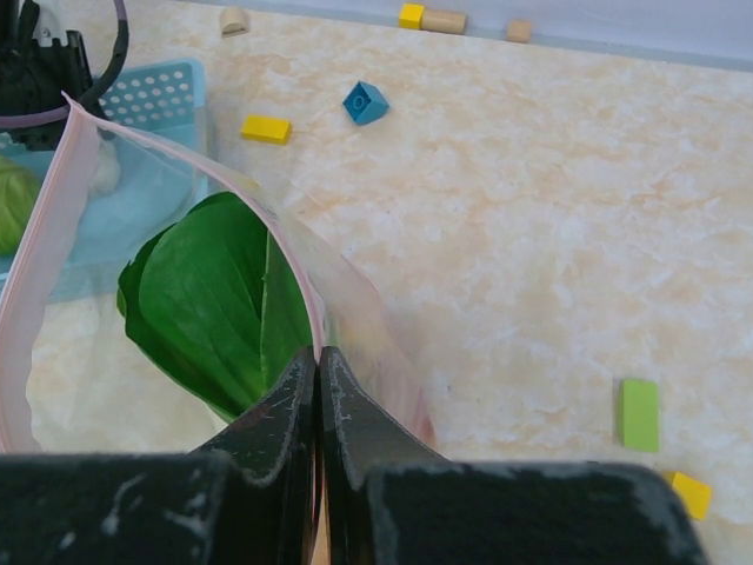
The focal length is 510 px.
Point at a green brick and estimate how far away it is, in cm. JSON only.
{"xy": [639, 391], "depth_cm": 40.3}
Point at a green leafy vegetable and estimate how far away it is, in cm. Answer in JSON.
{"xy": [210, 294], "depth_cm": 20.9}
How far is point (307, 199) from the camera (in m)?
0.521
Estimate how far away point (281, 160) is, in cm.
54.3
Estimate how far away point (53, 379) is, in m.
0.478
